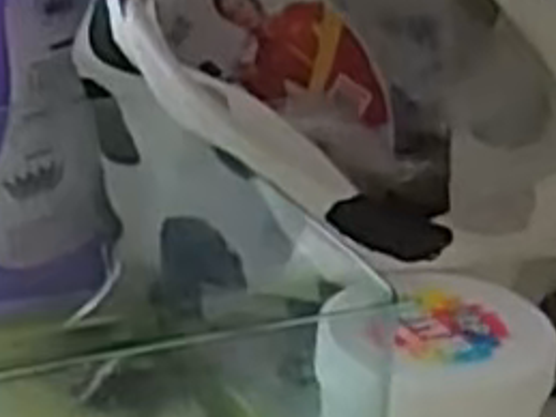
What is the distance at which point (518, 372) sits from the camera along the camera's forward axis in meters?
0.627

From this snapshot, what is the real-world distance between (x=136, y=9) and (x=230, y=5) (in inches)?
10.89

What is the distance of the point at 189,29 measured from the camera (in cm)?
98.6

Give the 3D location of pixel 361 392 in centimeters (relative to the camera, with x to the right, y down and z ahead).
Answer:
(4.0, 8.8, 63.5)

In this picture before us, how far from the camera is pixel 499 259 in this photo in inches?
29.44

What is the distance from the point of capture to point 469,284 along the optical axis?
2.324ft

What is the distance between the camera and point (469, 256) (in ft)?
2.411

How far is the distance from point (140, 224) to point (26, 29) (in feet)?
0.524

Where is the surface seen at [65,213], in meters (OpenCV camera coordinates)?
(-0.149, 0.005, 0.967)

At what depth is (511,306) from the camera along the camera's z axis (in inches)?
27.18

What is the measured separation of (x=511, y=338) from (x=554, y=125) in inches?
10.46

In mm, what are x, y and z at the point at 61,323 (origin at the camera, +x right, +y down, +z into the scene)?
(-136, 73, 859)

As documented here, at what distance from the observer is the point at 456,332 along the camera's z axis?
66.6cm

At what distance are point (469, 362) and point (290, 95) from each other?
37.9cm

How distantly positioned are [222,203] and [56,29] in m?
0.158

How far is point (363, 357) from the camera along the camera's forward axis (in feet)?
2.096

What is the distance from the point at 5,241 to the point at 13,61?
13.2 centimetres

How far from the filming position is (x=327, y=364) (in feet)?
2.136
